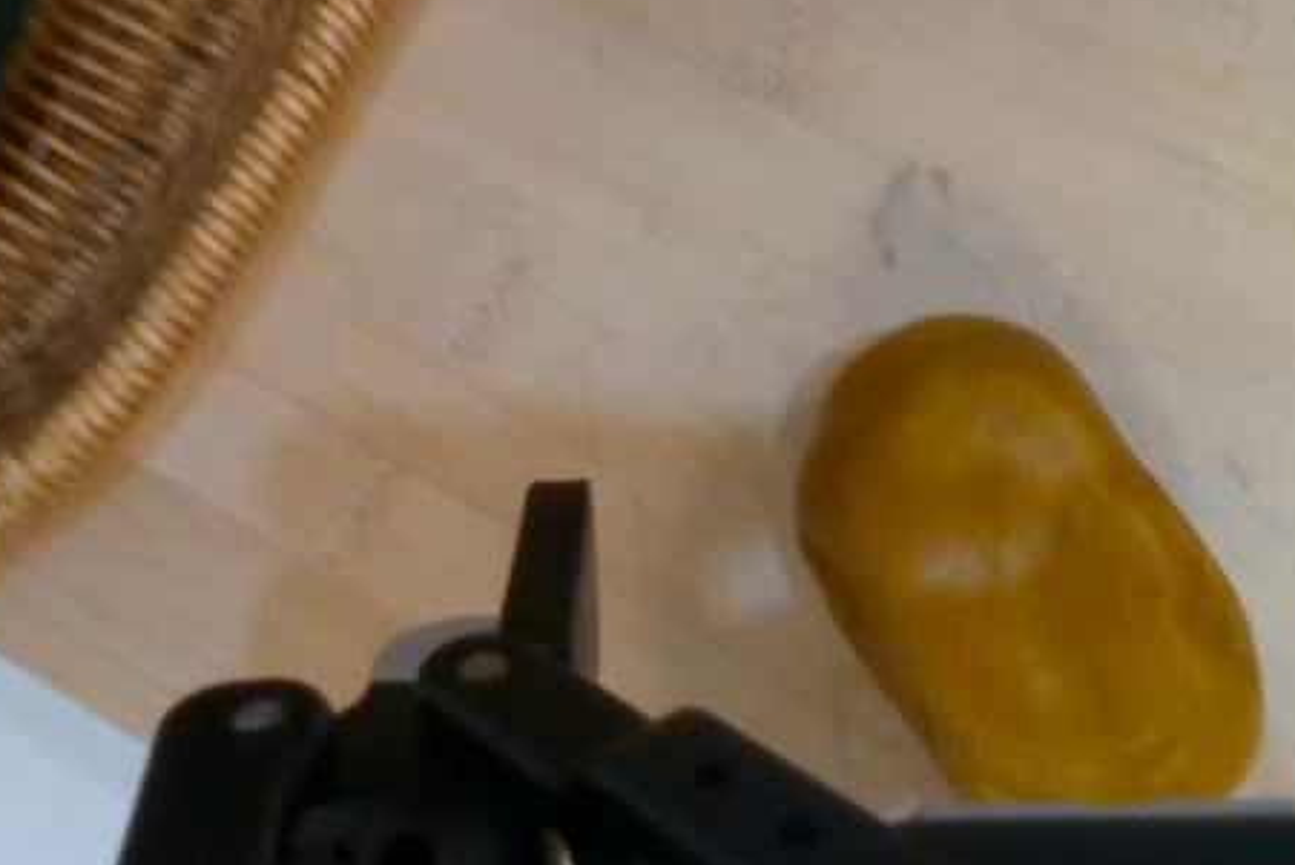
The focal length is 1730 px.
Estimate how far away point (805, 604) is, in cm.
33.5
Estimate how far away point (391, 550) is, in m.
0.344
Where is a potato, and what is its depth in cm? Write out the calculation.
Position in the image: (1026, 561)
Edge pixels: (882, 685), (1161, 489)
Size in the image = √((1161 − 882)² + (685 − 489)²) = 341 px
Physical size ≈ 5.7 cm
Depth = focal length × physical size / size in the image = 1730 × 5.7 / 341 = 28.9 cm
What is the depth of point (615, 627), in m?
0.337
